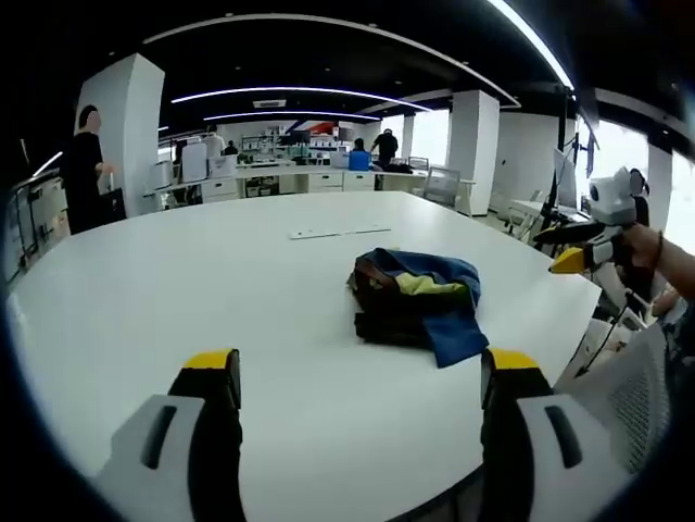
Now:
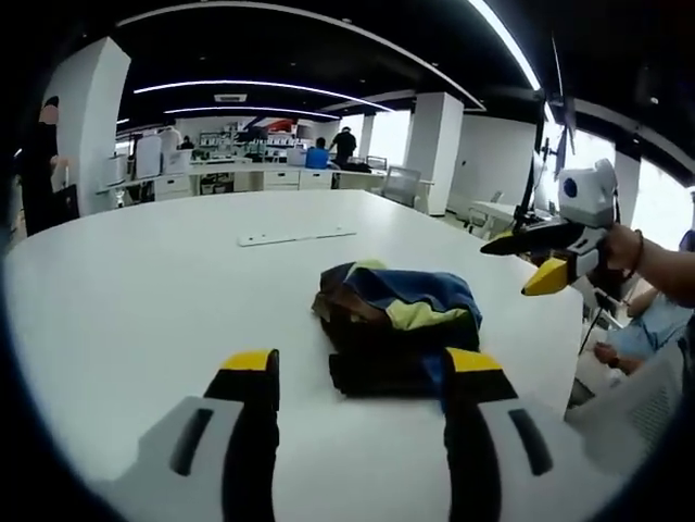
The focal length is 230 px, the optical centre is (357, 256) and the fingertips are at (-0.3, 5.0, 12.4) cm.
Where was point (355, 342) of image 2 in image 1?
[374, 302]
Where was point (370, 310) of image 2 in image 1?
[384, 277]
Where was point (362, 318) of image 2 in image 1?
[378, 282]
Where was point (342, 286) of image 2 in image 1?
[364, 260]
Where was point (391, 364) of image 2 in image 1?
[400, 321]
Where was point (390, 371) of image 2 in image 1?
[399, 325]
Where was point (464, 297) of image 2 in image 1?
[468, 278]
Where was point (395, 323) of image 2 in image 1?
[402, 288]
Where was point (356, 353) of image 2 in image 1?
[374, 311]
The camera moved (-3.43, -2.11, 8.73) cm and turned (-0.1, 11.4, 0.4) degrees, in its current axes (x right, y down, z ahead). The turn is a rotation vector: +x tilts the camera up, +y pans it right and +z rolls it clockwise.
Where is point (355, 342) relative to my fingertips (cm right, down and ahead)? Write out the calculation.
In image 1: (374, 302)
Lens distortion: too large to triangulate
Depth ≈ 20.5 cm
Right of the camera ≈ -0.3 cm
Down from the camera ≈ 8.0 cm
From the fingertips = (right, down, depth) − fingertips = (-0.3, 8.0, 20.5) − (-0.3, 5.0, 12.4) = (0.0, 3.0, 8.1) cm
Between the fingers? no
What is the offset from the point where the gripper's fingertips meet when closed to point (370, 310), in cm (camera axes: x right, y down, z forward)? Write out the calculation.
In image 1: (384, 277)
Lens distortion: small
With the camera's turn undone = (384, 277) rotated by (0.1, -11.4, -0.4) degrees = (338, 276)
Parallax in y = 276 − 310 = -34 px
Pixels from centre = 276 − 256 = 20 px
Depth = (focal length × move down − pixels from centre × move ahead) / parallax = (230 × (-2.11) − 20 × 8.73) / (-34) = (-485.3 − 174.6) / (-34) = -659.9 / (-34) = 19.4 cm
Right of the camera = (x − centre x) × depth / focal length = (370 − 357) × 19.4 / 230 = 1.1 cm
Down from the camera = (y − centre y) × depth / focal length = (310 − 256) × 19.4 / 230 = 4.6 cm
From the fingertips = (right, down, depth) − fingertips = (1.1, 4.6, 19.4) − (-0.3, 5.0, 12.4) = (1.4, -0.4, 7.0) cm
Between the fingers? no
